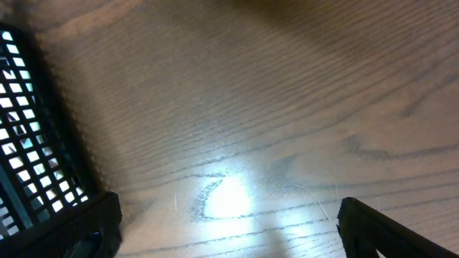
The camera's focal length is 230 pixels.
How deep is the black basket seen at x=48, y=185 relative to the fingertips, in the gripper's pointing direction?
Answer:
I'd say 3.6 in.
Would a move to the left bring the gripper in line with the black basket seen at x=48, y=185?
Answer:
yes
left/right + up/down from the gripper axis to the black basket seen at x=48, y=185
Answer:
You'd move 6.2 in left and 2.4 in down.
